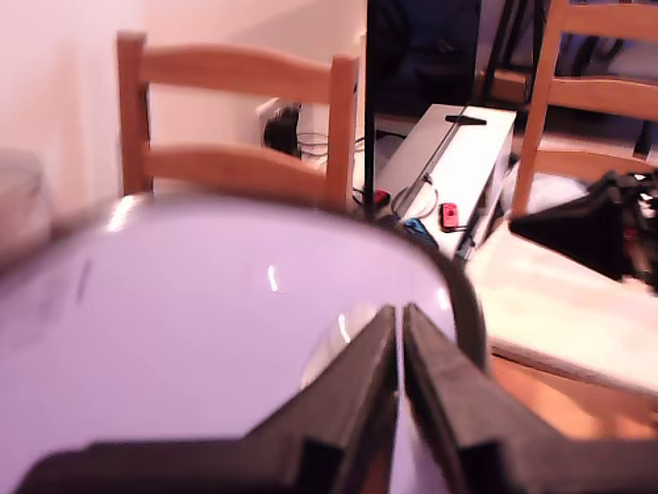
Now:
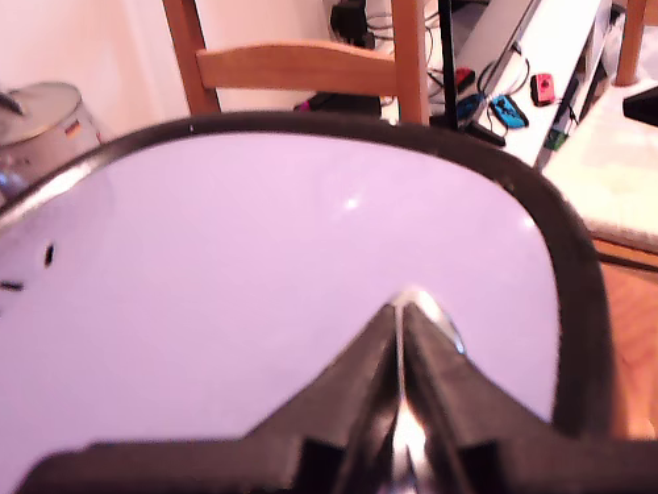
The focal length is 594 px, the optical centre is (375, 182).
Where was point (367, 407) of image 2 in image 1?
on the gripper
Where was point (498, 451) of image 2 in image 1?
on the gripper
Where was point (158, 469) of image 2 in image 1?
on the gripper
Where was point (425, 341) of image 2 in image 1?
on the gripper
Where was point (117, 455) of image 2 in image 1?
on the gripper
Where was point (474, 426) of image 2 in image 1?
on the gripper
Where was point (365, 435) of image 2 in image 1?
on the gripper
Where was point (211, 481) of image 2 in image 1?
on the gripper
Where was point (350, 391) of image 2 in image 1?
on the gripper
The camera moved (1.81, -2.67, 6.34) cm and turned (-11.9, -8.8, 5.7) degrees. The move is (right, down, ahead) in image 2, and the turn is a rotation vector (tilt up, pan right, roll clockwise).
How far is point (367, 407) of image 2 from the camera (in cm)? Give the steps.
Same point in image 1: it moves with the camera, so can't triangulate
Estimated depth ≈ 9.0 cm
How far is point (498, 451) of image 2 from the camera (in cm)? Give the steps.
Same point in image 1: it moves with the camera, so can't triangulate
Estimated depth ≈ 5.7 cm
